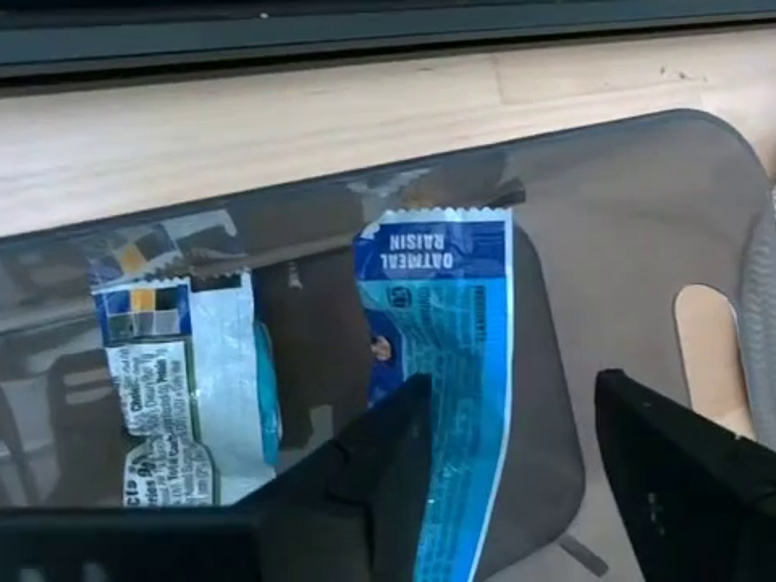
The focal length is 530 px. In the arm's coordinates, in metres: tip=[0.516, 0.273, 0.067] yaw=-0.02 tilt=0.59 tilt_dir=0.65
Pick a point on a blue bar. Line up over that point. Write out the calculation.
Blue bar: at (445, 364)
Spot straight below the gripper: (413, 360)
Gap right in the picture ≈ -0.015 m, ignoring height (the point only appears right of the landing spot because of the viewpoint)
Gap up in the picture ≈ 0.006 m
Picture right, in the arm's axes = (cos(yaw), sin(yaw)) = (cos(-0.02), sin(-0.02)) = (1.000, -0.020)
Picture up, in the arm's axes = (-sin(yaw), cos(yaw)) = (0.020, 1.000)
Move = gap right × picture right + gap up × picture up = -0.015 × (1.000, -0.020) + 0.006 × (0.020, 1.000) = (-0.015, 0.006) m
Goal = tip + move = (0.516, 0.273) + (-0.015, 0.006) = (0.501, 0.279) m
Distance to move = √((-0.015)² + 0.006²) = 0.016 m
Lined up already (within 0.02 m)? 0.016 < 0.02, so yes
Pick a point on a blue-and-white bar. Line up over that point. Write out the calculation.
Blue-and-white bar: at (164, 380)
Spot straight below the gripper: (413, 360)
Gap right in the picture ≈ -0.065 m
Gap up in the picture ≈ 0.001 m
Picture right, in the arm's axes = (cos(yaw), sin(yaw)) = (cos(-0.02), sin(-0.02)) = (1.000, -0.020)
Picture up, in the arm's axes = (-sin(yaw), cos(yaw)) = (0.020, 1.000)
Move = gap right × picture right + gap up × picture up = -0.065 × (1.000, -0.020) + 0.001 × (0.020, 1.000) = (-0.065, 0.002) m
Goal = tip + move = (0.516, 0.273) + (-0.065, 0.002) = (0.451, 0.275) m
Distance to move = √((-0.065)² + 0.002²) = 0.065 m
Lined up already (within 0.02 m)? 0.065 ≥ 0.02, so no
